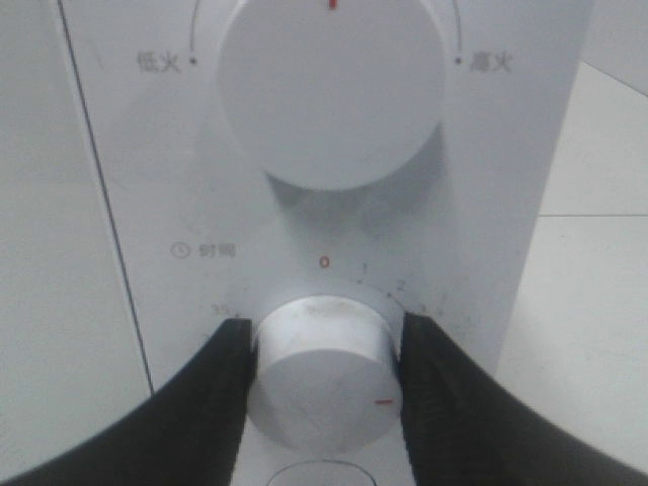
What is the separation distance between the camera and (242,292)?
0.393 feet

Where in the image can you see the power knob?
(330,91)

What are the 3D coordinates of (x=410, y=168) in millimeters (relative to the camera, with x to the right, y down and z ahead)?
(18, -11, 104)

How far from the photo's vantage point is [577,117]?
60.7cm

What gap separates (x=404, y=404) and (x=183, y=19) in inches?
3.60

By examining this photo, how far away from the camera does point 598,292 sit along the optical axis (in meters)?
0.33

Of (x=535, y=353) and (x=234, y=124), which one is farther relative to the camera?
(x=535, y=353)

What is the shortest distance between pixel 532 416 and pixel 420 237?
45mm

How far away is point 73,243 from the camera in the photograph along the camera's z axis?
0.11 meters

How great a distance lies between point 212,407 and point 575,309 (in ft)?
0.94

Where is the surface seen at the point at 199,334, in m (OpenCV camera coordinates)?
(-0.031, 0.028, 0.126)

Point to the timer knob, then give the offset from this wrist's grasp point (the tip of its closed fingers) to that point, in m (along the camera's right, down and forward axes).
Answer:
[324,375], offset (0.000, 0.002, -0.010)

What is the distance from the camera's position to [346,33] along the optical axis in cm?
7.5

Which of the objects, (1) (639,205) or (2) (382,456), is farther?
(1) (639,205)

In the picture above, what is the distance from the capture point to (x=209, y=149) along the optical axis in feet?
0.33

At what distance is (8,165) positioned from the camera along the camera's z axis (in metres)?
0.10

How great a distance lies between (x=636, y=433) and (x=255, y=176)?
232 millimetres

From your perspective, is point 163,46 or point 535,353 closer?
point 163,46

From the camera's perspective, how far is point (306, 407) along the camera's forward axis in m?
0.11
